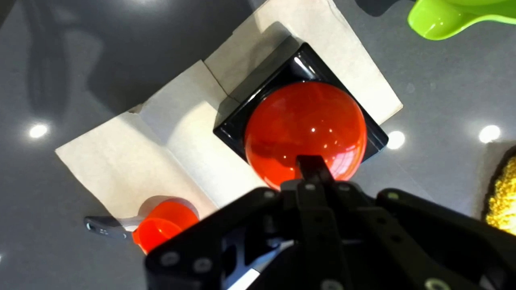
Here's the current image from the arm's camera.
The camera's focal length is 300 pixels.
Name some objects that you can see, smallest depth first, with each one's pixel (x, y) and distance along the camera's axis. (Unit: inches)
red bowl: [308, 118]; 7.2 in
orange measuring cup: [169, 218]; 12.0 in

